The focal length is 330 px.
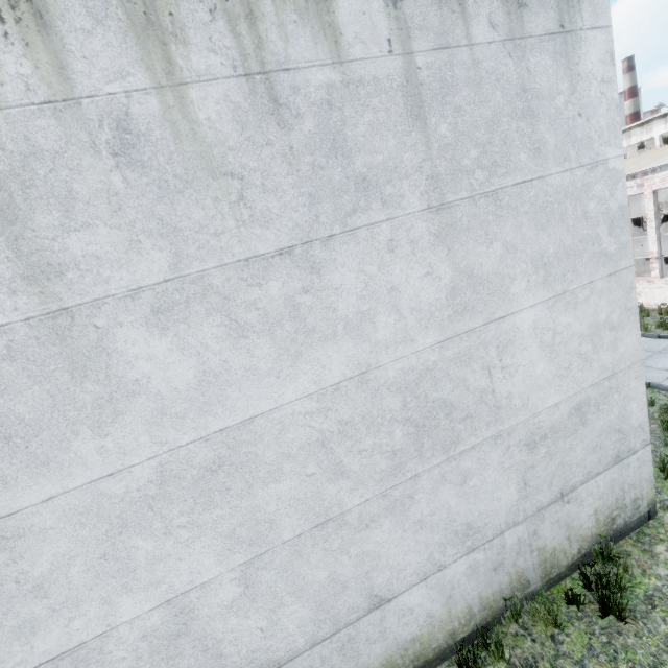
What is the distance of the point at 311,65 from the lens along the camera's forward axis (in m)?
2.86

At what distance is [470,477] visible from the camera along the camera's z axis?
12.9 ft

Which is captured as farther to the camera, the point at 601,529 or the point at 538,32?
the point at 601,529

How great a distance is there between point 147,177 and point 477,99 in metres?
3.21

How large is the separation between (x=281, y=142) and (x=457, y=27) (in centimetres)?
213

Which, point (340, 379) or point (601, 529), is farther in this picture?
point (601, 529)

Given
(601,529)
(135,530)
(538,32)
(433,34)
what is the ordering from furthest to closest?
(601,529) > (538,32) > (433,34) > (135,530)

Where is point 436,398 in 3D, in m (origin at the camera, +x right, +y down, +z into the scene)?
(1.13, 0.70, 3.66)

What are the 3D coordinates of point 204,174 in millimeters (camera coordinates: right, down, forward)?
(-1053, -1290, 2707)

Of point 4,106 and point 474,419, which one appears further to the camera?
point 474,419

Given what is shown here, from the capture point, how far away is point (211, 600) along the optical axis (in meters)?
3.16

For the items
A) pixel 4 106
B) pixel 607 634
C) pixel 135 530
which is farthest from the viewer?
pixel 607 634

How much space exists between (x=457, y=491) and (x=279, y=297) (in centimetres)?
304

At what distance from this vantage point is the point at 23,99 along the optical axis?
2314mm

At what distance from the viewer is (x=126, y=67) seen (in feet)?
8.10

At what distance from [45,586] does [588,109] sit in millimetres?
7074

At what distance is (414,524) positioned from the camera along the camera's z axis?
12.4ft

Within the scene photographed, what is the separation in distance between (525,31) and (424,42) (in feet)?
4.04

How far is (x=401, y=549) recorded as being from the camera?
376 cm

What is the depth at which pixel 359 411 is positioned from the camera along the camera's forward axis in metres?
3.39

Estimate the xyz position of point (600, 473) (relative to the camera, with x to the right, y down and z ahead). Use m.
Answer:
(3.71, 1.94, 4.64)

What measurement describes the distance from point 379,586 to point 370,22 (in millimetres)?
5630

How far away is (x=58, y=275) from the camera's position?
2.50 metres
